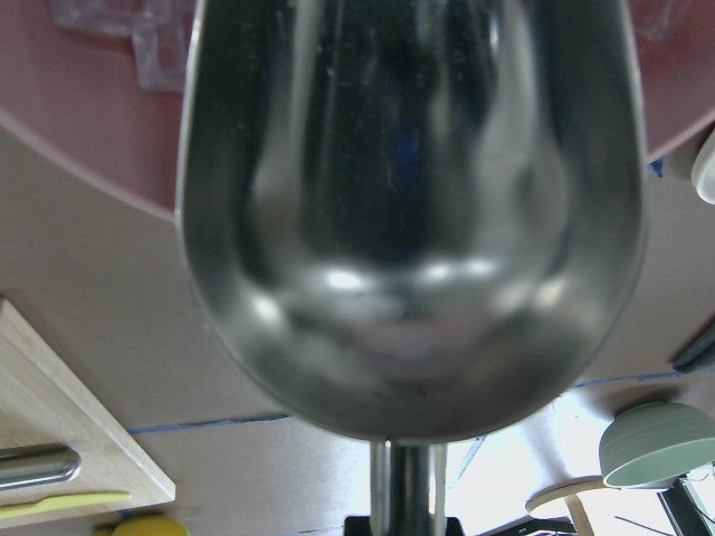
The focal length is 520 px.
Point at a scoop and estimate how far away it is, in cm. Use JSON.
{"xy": [410, 203], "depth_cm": 10.8}
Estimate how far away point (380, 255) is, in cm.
10.8
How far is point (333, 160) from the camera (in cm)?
10.7
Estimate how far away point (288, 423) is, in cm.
46.1
